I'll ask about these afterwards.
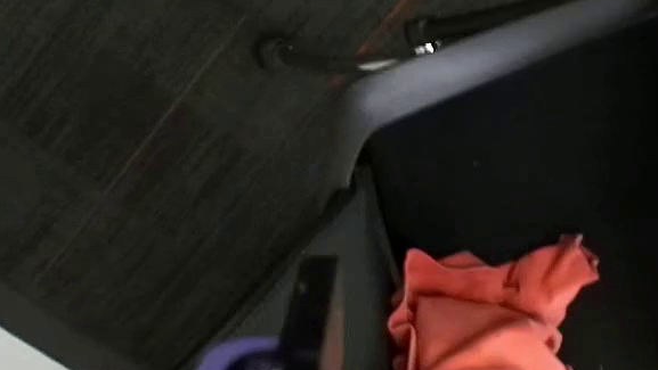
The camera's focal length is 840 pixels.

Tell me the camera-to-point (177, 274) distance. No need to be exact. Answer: 1456 millimetres
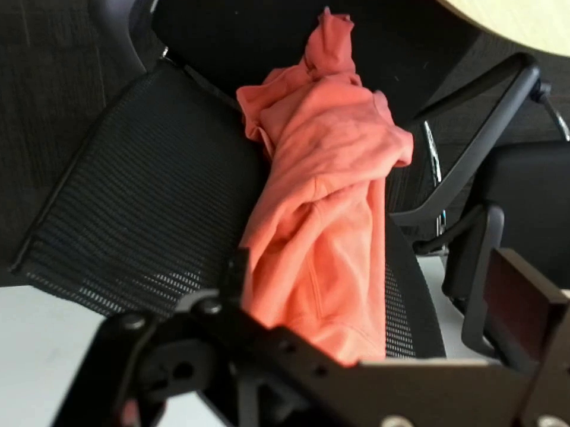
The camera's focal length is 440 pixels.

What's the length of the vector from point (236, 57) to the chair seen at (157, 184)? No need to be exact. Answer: 358 millimetres
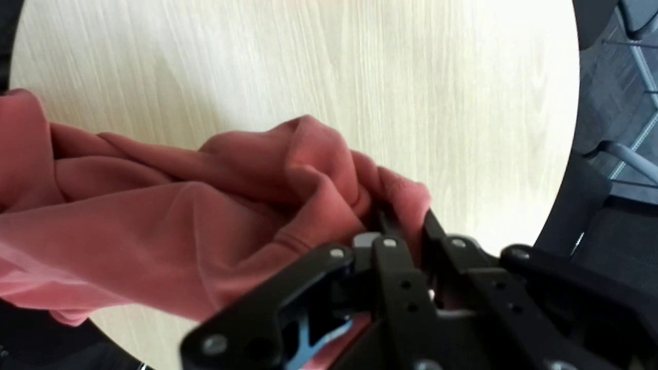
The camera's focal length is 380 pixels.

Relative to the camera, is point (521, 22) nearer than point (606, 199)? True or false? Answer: true
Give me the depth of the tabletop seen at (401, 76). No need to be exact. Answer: 584 millimetres
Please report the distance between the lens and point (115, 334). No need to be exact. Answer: 503 millimetres
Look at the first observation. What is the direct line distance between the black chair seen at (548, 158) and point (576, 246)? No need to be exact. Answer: 99 millimetres
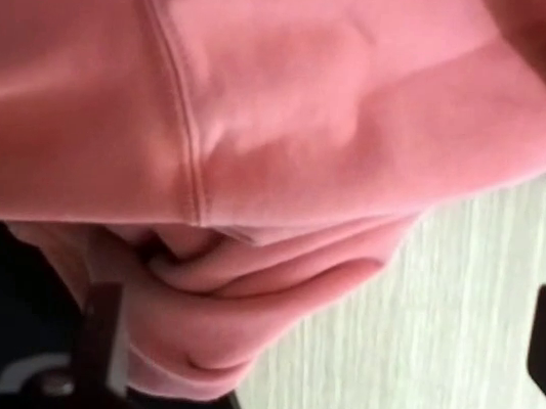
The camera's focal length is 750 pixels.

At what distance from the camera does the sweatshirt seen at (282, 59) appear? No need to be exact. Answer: 223 millimetres
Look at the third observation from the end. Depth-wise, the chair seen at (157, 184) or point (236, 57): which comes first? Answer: the chair seen at (157, 184)
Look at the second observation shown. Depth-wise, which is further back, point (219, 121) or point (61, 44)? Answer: point (61, 44)
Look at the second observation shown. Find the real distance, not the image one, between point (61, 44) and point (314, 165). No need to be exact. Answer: 879 millimetres
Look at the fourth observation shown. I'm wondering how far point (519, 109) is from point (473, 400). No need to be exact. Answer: 145 millimetres
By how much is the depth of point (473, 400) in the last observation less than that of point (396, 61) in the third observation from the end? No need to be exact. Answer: 418 millimetres
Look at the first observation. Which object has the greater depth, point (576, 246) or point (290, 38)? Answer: point (290, 38)
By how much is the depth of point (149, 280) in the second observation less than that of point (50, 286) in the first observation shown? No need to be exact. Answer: 1120 millimetres
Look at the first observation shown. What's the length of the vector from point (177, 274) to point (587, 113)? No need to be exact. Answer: 840 millimetres
